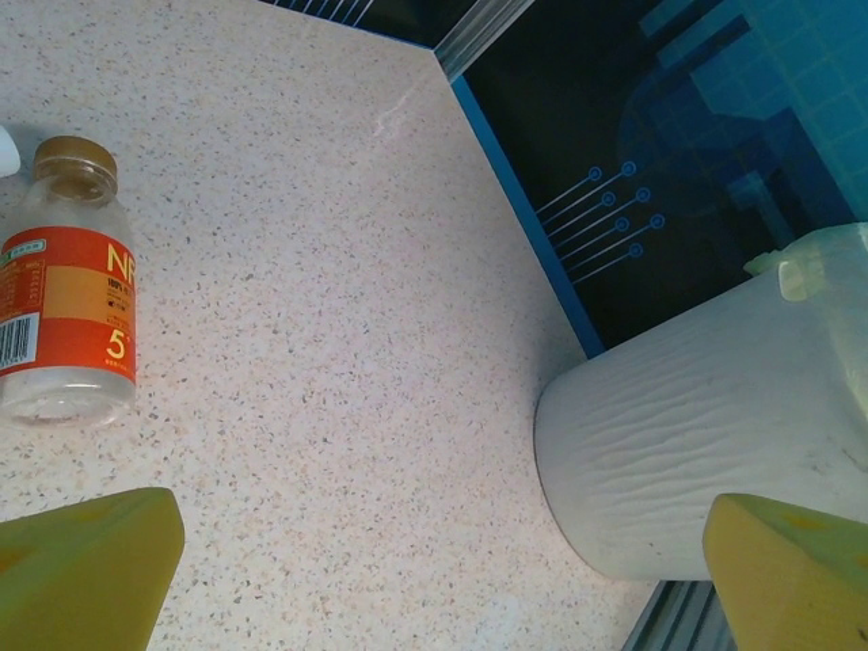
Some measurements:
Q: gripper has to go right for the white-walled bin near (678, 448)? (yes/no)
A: Yes.
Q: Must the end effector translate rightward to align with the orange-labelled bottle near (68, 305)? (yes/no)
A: No.
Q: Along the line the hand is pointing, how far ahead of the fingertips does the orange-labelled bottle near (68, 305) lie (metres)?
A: 0.146 m.
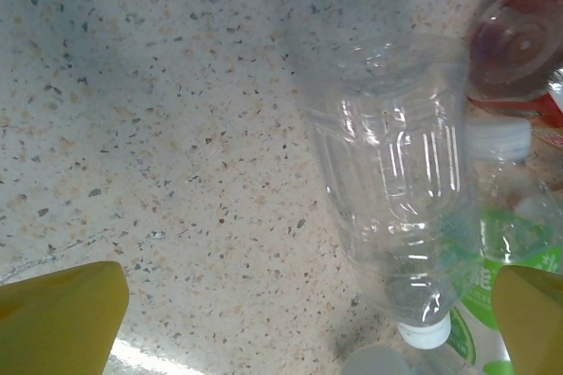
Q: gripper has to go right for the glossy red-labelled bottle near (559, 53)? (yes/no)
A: Yes.
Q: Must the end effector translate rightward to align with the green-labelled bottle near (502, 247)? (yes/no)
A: Yes.
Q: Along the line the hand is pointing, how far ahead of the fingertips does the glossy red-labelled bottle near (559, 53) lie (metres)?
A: 0.103 m.
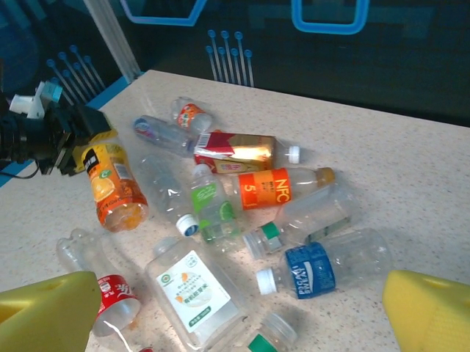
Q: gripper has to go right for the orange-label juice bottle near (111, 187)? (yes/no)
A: No.
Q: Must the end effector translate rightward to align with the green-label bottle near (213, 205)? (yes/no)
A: No.
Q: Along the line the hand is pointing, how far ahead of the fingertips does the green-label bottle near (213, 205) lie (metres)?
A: 0.293 m.
